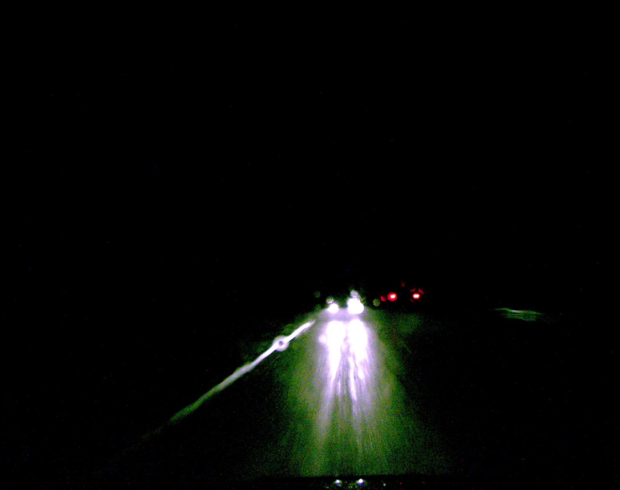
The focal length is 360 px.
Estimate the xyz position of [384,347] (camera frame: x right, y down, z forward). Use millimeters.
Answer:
(2197, 3004, 10212)

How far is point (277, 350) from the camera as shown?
10.7m

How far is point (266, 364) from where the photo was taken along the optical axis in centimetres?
871

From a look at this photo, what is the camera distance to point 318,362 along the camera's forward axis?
877 cm

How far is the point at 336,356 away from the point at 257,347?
7.95 feet

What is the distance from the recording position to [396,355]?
880cm

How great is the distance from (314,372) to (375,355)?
2.15 m

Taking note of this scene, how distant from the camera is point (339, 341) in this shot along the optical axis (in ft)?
39.9

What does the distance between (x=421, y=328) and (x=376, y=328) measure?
2.06 metres

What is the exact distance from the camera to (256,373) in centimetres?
780

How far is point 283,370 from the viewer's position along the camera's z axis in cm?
784

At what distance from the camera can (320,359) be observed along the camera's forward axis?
30.0 feet

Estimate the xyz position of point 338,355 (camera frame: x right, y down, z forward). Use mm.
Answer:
(772, 2982, 9503)

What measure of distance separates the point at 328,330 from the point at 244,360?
8949mm

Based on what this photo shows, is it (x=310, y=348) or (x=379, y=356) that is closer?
(x=379, y=356)

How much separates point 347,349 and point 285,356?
184cm

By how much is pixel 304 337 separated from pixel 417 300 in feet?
34.5

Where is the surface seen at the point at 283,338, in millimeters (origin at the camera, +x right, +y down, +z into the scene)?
(-975, 3375, 12817)

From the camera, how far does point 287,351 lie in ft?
35.2
